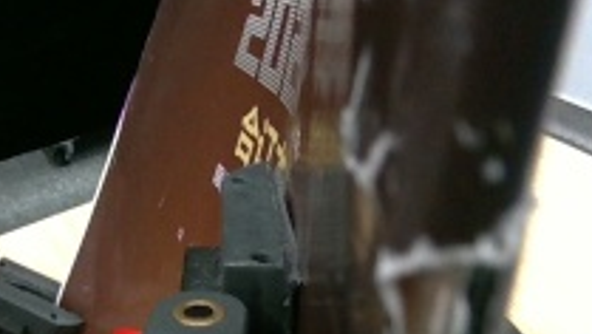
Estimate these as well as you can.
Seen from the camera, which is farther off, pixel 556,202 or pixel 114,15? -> pixel 114,15
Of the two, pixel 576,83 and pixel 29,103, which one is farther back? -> pixel 576,83
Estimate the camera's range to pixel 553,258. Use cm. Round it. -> ~39 centimeters
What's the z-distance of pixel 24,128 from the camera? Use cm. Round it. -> ~139 centimeters
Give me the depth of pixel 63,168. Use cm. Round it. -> ~158 centimeters
